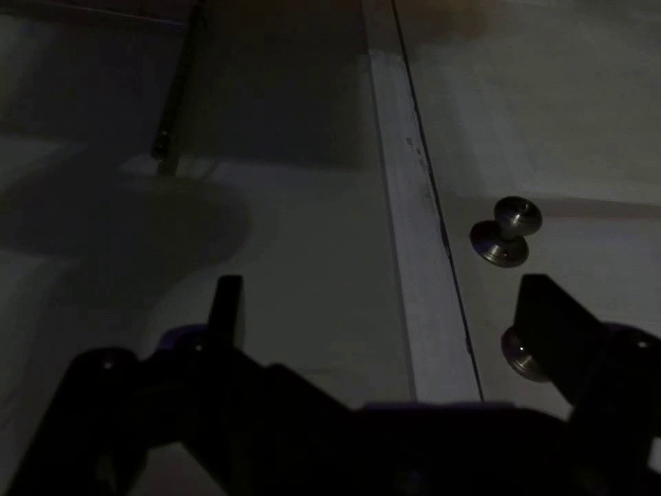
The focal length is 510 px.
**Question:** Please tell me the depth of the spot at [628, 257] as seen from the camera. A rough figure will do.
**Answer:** 0.59m

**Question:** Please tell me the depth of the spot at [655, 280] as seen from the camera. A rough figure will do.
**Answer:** 0.58m

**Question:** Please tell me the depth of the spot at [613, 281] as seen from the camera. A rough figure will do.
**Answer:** 0.57m

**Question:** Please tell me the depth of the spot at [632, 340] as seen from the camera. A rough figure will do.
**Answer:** 0.12m

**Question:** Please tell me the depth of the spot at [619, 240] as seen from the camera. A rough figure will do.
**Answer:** 0.60m

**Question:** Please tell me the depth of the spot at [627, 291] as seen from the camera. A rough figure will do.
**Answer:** 0.56m

